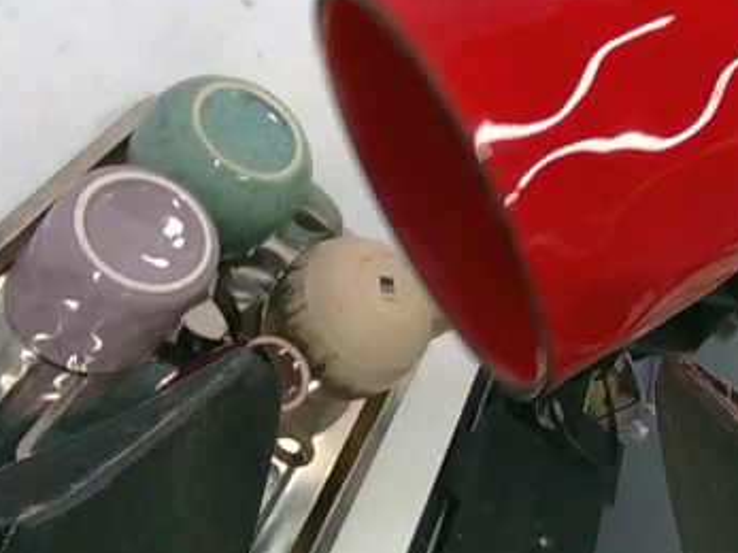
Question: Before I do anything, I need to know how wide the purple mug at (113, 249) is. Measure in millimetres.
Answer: 118 mm

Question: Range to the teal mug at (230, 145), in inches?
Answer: 19 in

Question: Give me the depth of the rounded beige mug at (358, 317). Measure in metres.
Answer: 0.49 m

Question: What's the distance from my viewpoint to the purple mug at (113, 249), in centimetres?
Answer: 41 cm

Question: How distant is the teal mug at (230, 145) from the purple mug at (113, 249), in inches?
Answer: 4 in

